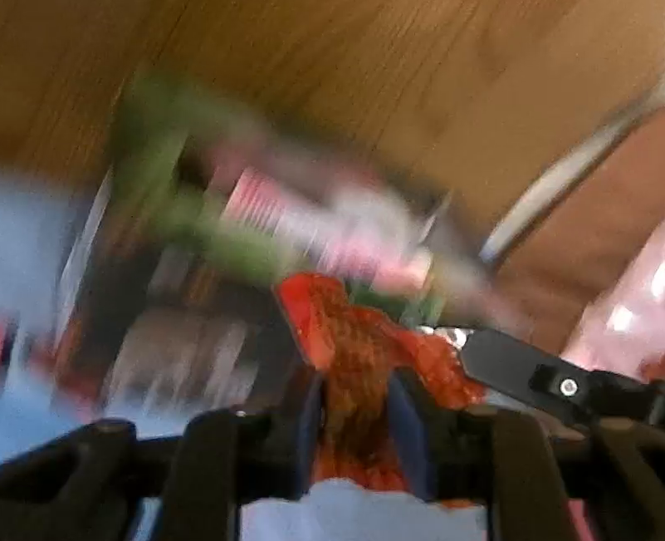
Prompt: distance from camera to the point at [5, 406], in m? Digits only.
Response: 0.193

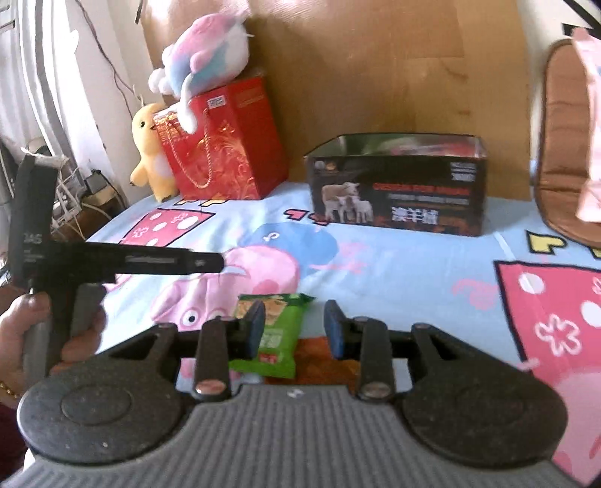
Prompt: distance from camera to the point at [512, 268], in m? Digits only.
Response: 0.186

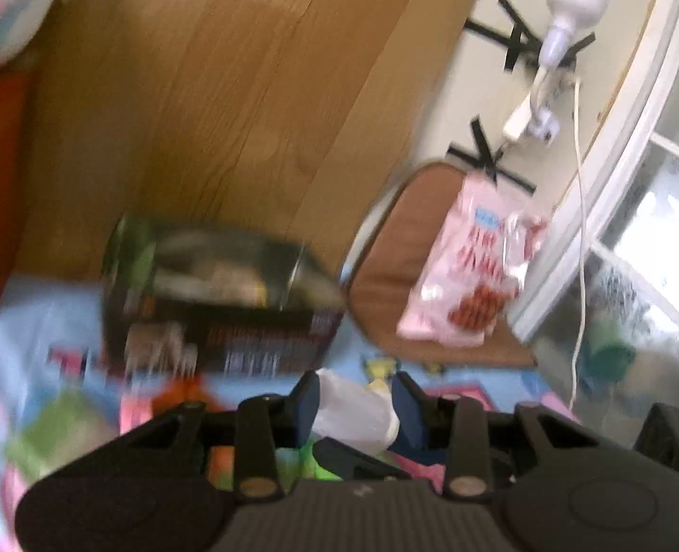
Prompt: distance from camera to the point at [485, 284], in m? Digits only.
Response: 0.429

